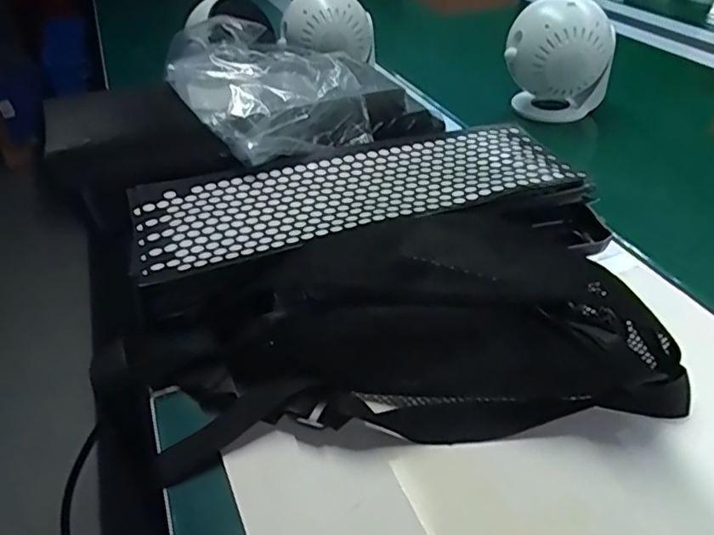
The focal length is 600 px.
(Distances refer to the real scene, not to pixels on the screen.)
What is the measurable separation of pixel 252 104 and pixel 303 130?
0.05 metres

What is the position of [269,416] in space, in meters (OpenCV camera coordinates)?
(-0.053, 0.090, 0.362)

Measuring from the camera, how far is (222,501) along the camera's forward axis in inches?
12.95

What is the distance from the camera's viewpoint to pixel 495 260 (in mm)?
396

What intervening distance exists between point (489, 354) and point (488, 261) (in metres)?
0.06

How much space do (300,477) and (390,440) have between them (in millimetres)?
57

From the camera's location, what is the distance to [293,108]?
53.2cm

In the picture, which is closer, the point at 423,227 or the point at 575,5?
the point at 423,227

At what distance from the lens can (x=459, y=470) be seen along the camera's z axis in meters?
0.34

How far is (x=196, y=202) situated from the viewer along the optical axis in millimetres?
493

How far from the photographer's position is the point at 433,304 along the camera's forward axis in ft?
1.23

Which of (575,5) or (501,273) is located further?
(575,5)

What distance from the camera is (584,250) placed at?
1.511 feet

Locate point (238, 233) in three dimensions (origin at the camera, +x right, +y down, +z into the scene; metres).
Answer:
(-0.091, -0.026, 0.458)

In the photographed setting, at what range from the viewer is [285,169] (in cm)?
52.7

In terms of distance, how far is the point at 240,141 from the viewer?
0.52 meters

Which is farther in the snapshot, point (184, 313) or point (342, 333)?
point (184, 313)

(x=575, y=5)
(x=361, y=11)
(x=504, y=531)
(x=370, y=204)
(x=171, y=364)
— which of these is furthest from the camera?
(x=361, y=11)

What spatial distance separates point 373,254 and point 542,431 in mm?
153

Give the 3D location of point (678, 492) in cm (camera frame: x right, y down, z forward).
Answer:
(17.2, 12.1, 31.9)

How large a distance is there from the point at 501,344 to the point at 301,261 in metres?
0.15

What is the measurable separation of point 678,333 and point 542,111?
408 mm

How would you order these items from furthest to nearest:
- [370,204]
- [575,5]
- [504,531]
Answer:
[575,5]
[370,204]
[504,531]
